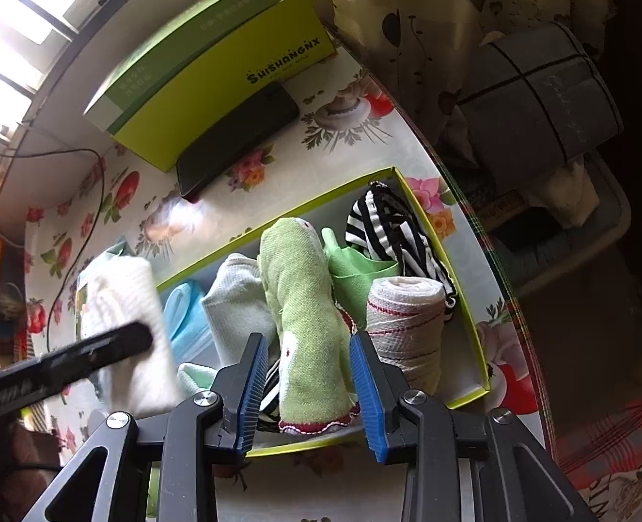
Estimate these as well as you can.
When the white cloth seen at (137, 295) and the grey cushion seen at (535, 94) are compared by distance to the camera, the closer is the white cloth.
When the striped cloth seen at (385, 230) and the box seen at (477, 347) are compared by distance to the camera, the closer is the box.
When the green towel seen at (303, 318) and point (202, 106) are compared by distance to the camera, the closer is the green towel seen at (303, 318).
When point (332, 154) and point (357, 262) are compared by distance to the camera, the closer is point (357, 262).
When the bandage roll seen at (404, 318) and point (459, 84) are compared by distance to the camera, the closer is the bandage roll seen at (404, 318).
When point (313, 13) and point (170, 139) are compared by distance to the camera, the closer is point (313, 13).
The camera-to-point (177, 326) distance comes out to 22.3 centimeters.
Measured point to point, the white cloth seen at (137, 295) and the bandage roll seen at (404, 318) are 15.1 centimeters apart.
